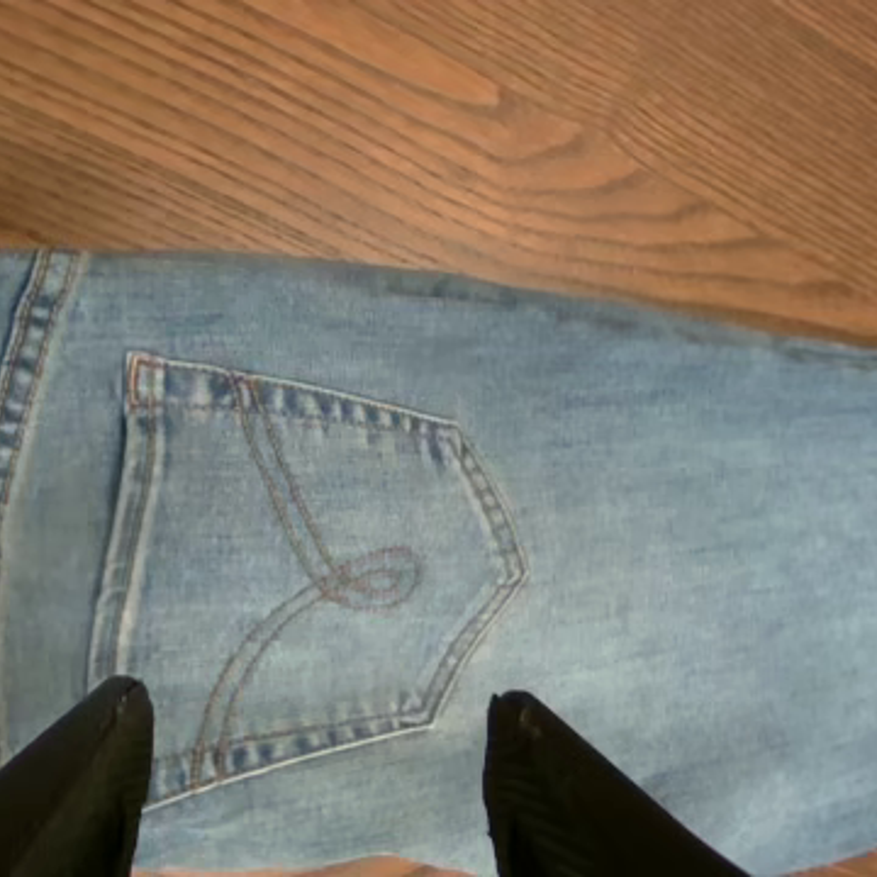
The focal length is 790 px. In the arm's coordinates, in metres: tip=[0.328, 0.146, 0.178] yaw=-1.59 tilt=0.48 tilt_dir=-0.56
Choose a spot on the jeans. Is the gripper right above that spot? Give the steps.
Jeans: pixel (339, 495)
Where the gripper would land: (188, 525)
Offset right in the picture ≈ 0.052 m
Offset up in the picture ≈ 0.007 m
Picture right, in the arm's axes = (cos(yaw), sin(yaw)) = (cos(-1.59), sin(-1.59)) = (-0.019, -1.000)
Picture up, in the arm's axes = (-sin(yaw), cos(yaw)) = (1.000, -0.019)
Move = offset right * picture right + offset up * picture up = 0.052 * (-0.019, -1.000) + 0.007 * (1.000, -0.019) = (0.006, -0.052) m
Goal = tip + move = (0.328, 0.146) + (0.006, -0.052) = (0.334, 0.094) m
Distance to move = sqrt(0.006^2 + (-0.052)^2) = 0.052 m
Lined up (within 0.02 m)? 0.052 >= 0.02, so no
